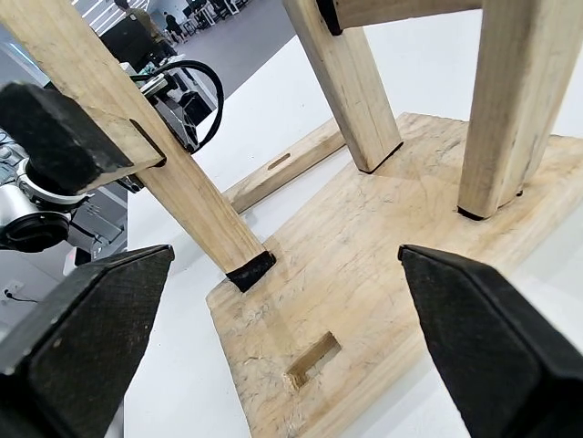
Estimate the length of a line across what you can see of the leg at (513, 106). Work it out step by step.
Physical size ~ 3.7 cm
Edge pixels: (472, 101), (556, 112)
Apparent size = sqrt((556 - 472)**2 + (112 - 101)**2) = 85 px
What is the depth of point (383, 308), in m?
0.15
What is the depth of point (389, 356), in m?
0.14
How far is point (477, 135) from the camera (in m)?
0.12
